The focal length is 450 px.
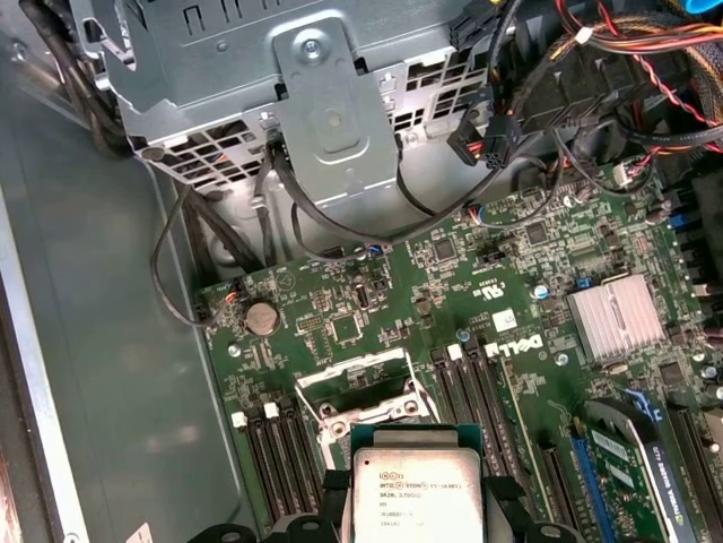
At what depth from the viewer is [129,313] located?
0.707ft

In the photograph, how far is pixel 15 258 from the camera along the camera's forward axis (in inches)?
5.55

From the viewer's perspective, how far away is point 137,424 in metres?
0.194

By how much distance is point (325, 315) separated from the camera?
0.929 ft

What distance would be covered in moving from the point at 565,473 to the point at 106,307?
26.9 centimetres

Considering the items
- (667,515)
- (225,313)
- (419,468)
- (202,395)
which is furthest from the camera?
(225,313)

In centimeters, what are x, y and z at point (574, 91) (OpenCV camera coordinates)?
(10.0, -8.8, 20.9)

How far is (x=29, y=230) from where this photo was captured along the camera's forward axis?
0.162m

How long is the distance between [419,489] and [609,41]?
0.607 ft

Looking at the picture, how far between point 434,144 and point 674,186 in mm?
149

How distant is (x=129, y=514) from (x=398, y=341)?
0.165m

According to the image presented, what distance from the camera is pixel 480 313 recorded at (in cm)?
27.9

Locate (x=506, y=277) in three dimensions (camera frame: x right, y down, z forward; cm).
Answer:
(9.1, 0.0, 27.9)

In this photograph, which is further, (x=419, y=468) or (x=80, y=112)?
(x=80, y=112)

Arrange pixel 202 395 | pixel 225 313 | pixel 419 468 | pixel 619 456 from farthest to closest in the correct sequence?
pixel 225 313 > pixel 202 395 > pixel 619 456 > pixel 419 468

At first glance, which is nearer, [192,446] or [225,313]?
[192,446]

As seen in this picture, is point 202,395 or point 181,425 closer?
point 181,425

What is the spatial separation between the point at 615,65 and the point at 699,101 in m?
0.054

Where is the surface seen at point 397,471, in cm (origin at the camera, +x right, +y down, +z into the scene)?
(1.0, 5.7, 13.2)

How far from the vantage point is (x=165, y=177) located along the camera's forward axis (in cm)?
29.3

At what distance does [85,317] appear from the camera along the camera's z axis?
0.594 ft

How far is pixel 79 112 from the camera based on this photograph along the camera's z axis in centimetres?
21.0

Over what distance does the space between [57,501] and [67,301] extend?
0.074 m
